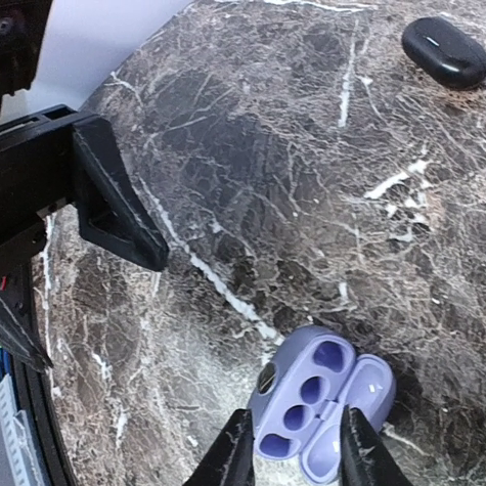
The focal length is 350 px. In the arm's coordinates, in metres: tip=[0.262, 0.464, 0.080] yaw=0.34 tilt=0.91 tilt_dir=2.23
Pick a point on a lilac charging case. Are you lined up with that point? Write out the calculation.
Lilac charging case: at (315, 376)
Spot straight below the gripper: (341, 412)
Offset right in the image ~ -0.007 m
Offset up in the image ~ 0.015 m
Image right, in the arm's axes = (cos(yaw), sin(yaw)) = (cos(0.34), sin(0.34)) = (0.943, 0.333)
Image up, in the arm's axes = (-sin(yaw), cos(yaw)) = (-0.333, 0.943)
Move = offset right * image right + offset up * image up = -0.007 * (0.943, 0.333) + 0.015 * (-0.333, 0.943) = (-0.012, 0.012) m
Target = tip + move = (0.262, 0.464) + (-0.012, 0.012) = (0.250, 0.476) m
Length of the move = sqrt((-0.012)**2 + 0.012**2) = 0.017 m
Lined up (within 0.02 m)? 0.017 < 0.02, so yes
